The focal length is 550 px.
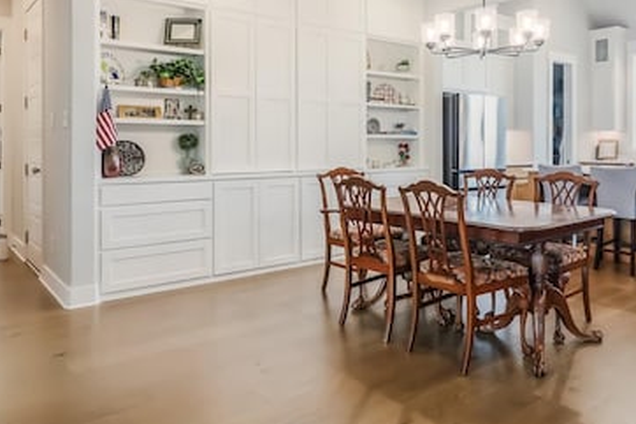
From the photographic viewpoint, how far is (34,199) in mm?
5365

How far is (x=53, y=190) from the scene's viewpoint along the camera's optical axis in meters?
4.59

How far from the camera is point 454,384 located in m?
2.68

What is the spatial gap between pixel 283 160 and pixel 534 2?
4.18 m

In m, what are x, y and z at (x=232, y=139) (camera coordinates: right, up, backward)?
(-0.73, 0.64, -4.86)

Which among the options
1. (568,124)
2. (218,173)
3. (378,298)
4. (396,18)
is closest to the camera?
(378,298)

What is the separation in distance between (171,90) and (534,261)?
3.15 metres

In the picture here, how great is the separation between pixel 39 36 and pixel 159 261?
7.43 ft

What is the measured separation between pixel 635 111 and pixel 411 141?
3.94 meters

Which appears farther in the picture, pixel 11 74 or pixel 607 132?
pixel 607 132

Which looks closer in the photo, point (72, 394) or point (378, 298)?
point (72, 394)

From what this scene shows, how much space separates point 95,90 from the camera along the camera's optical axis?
4.17 m

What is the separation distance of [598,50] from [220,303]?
672 cm

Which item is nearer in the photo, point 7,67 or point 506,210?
point 506,210

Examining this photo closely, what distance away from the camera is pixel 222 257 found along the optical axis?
4850 mm

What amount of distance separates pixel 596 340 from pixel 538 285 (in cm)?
64

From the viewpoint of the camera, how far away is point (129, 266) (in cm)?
441

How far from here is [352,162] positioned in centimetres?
563

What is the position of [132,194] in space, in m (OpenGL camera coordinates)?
(-1.40, 0.15, -4.37)

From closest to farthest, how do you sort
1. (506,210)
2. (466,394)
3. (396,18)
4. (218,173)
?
1. (466,394)
2. (506,210)
3. (218,173)
4. (396,18)

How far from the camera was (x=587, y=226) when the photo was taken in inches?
118

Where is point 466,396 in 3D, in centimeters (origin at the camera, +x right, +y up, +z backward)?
(69, -84, -254)

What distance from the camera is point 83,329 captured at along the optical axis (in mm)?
3678
